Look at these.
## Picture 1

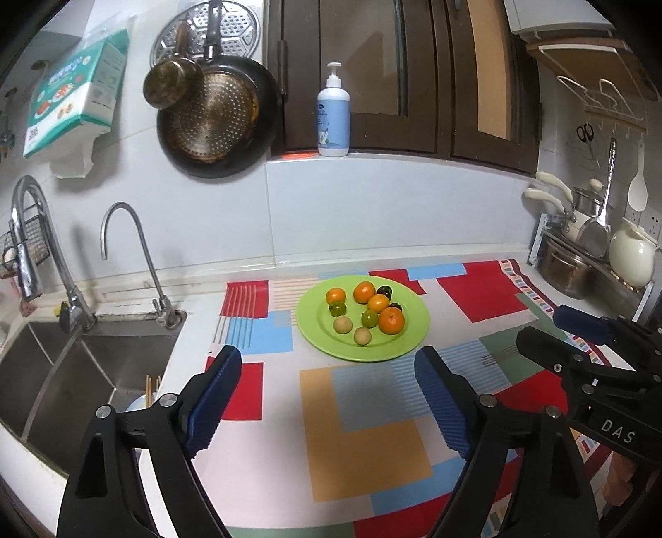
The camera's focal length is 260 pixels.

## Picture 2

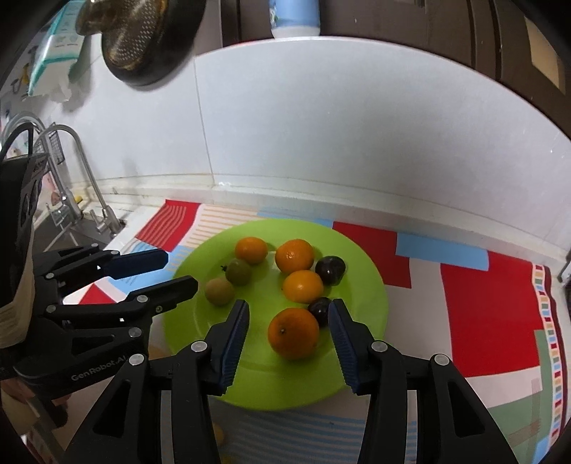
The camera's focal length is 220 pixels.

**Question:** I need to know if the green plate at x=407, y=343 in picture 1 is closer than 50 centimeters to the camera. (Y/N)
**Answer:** Y

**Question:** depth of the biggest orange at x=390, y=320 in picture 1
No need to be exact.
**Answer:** approx. 37 centimeters

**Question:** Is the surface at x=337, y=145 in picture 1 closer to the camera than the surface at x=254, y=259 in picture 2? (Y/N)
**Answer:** N

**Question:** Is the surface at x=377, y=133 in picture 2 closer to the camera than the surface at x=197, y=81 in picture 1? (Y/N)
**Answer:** Y

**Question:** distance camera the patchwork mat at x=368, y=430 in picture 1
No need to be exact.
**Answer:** approx. 25 centimeters

